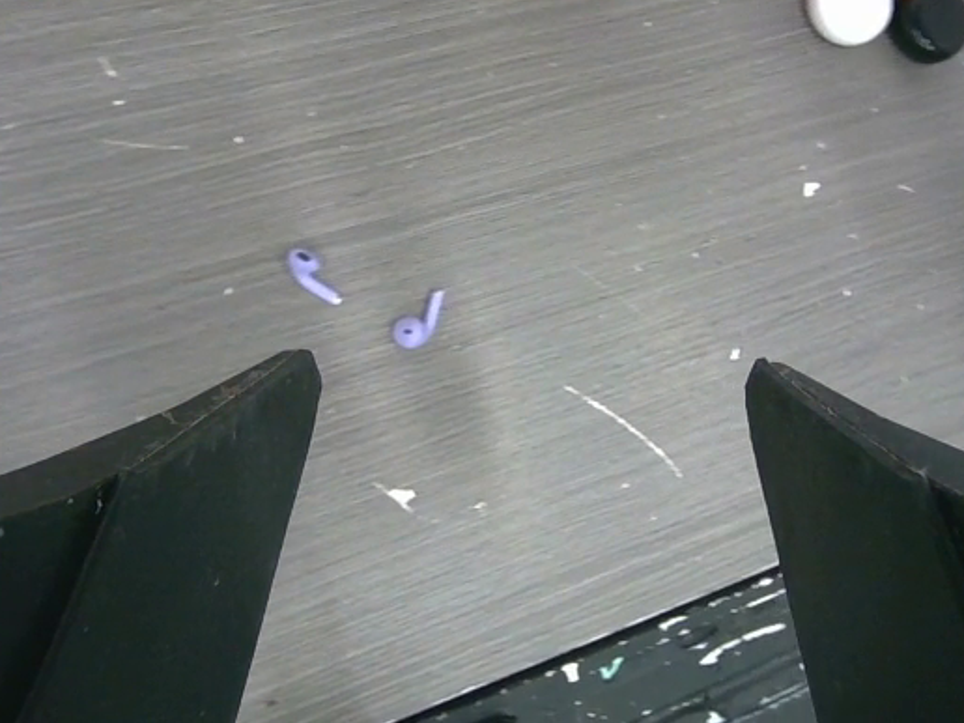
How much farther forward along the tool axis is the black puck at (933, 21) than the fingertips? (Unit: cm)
31.0 centimeters.
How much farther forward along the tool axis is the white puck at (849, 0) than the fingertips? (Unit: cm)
30.9 centimeters.
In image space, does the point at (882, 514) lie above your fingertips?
No.
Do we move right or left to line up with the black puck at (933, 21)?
Right.
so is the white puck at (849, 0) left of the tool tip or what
No.
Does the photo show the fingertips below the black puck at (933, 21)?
Yes.
